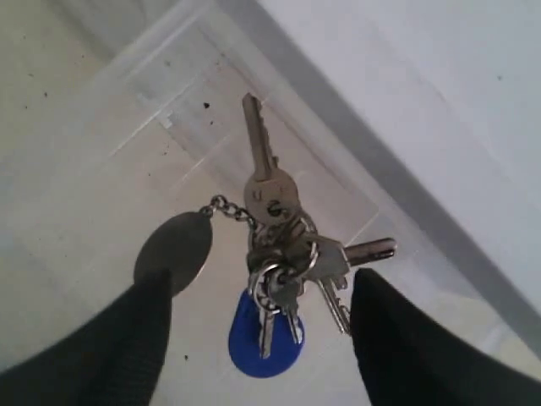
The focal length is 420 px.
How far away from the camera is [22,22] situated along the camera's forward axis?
292 millimetres

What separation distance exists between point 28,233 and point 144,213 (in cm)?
7.4

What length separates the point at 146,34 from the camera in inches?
12.27

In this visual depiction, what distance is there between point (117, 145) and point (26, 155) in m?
0.058

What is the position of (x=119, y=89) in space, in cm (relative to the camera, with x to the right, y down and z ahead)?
(-10.8, -6.9, 30.3)

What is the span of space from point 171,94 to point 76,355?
10.28 inches

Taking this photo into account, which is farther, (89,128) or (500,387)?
(89,128)

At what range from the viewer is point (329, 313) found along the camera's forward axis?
1.055 ft

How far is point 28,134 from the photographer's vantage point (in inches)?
11.22

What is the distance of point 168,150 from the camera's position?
30.7 centimetres

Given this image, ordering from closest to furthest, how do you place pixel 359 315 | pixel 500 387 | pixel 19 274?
pixel 500 387
pixel 359 315
pixel 19 274

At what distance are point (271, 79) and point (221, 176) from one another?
0.088 m

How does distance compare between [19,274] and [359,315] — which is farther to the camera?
[19,274]

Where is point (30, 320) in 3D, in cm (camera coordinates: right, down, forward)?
(-15.6, 8.9, 27.3)

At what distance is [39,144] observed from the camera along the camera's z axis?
28.6 centimetres

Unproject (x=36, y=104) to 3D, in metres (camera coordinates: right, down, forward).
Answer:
(-0.159, -0.055, 0.288)

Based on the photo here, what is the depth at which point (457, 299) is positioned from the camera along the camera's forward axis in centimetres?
34.9

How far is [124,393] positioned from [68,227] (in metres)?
0.232

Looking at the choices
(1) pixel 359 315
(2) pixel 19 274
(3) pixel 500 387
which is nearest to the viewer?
(3) pixel 500 387

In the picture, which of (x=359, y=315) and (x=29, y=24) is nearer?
(x=359, y=315)

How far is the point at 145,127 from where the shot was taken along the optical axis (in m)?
0.305

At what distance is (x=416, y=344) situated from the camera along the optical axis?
0.080m

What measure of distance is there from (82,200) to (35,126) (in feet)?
0.195
